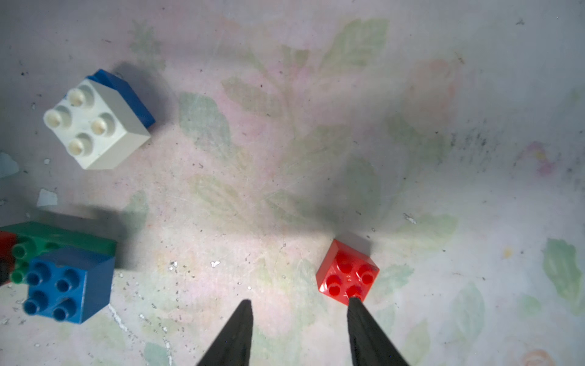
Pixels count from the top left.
1. Does this frame include the white brick? Answer in JSON.
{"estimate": true}
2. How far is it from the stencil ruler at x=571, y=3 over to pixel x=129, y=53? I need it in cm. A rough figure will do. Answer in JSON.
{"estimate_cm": null}
